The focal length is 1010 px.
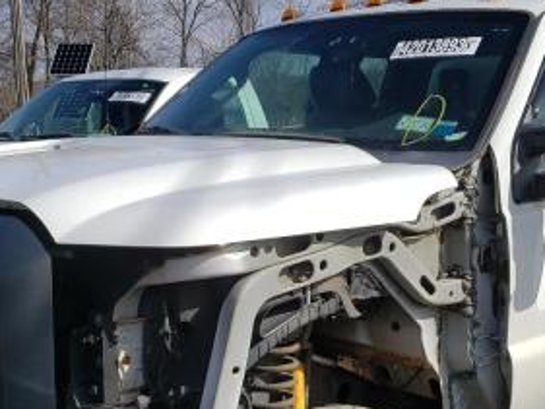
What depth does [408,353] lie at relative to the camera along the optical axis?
10.9 ft

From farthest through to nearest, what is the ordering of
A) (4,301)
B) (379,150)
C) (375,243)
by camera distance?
(379,150), (375,243), (4,301)

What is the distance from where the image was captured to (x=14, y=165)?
3.14m

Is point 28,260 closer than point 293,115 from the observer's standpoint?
Yes

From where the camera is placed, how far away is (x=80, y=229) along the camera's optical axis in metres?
2.56

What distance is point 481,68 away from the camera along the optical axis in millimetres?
3743

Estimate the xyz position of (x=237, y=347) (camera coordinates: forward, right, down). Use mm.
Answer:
(2642, -92, 378)

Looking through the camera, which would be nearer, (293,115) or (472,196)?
(472,196)

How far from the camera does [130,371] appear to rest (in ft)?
8.80

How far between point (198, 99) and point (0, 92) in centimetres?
3957

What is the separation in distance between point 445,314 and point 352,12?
1.65m

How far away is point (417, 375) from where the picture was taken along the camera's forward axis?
348cm

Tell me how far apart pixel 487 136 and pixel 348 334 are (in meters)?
0.83

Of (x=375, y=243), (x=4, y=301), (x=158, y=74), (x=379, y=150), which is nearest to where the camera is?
(x=4, y=301)

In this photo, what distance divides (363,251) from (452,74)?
1079 millimetres

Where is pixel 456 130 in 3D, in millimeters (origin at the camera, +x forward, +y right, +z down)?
(3572, 653, -260)

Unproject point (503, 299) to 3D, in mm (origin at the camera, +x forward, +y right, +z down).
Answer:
(3435, 801, 328)

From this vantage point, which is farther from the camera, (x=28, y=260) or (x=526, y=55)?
(x=526, y=55)

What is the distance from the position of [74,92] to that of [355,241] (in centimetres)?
730

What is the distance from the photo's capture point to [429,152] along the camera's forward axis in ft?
11.5

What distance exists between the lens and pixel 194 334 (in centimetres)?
272

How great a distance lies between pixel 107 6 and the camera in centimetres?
4087

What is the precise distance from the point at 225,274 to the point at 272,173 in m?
0.55
